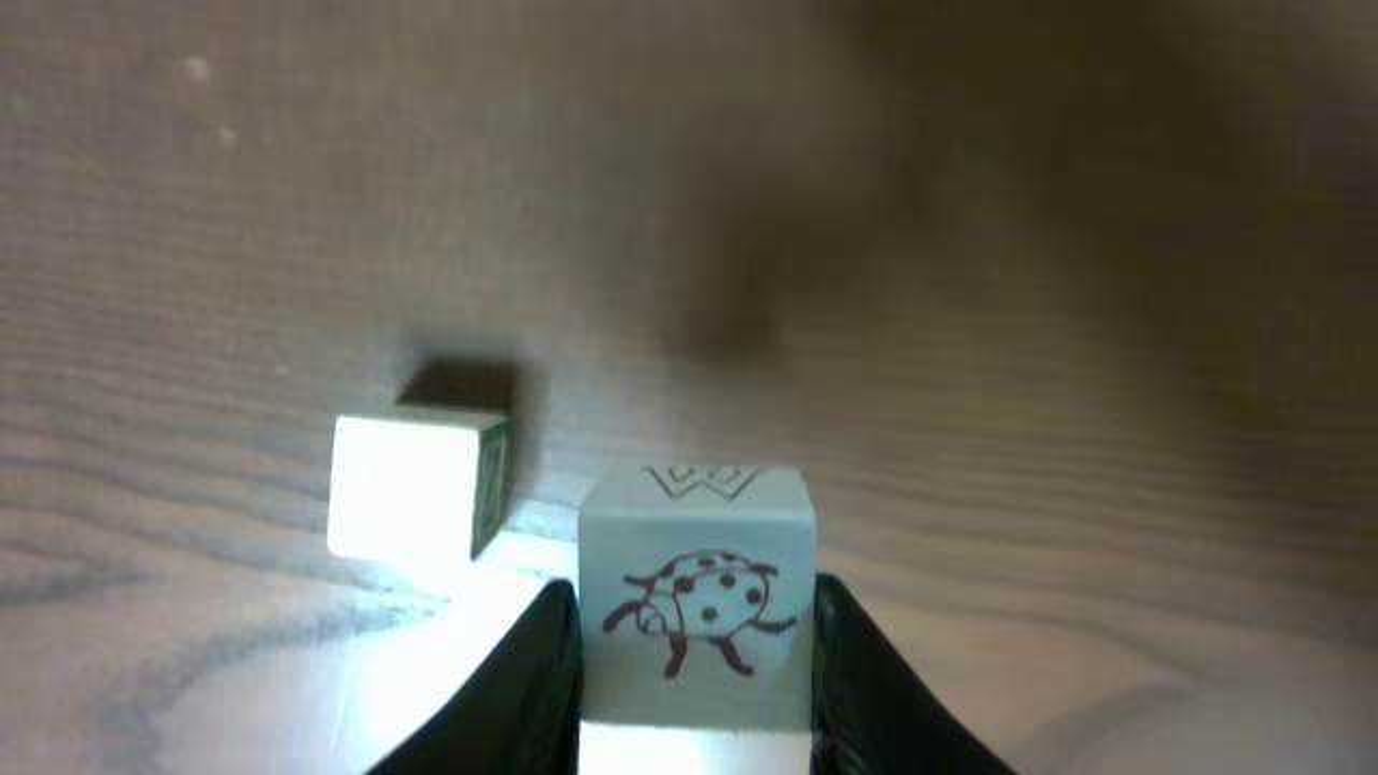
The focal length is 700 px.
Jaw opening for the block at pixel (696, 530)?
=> 1.2 inches.
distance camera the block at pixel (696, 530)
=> 3.5 inches.
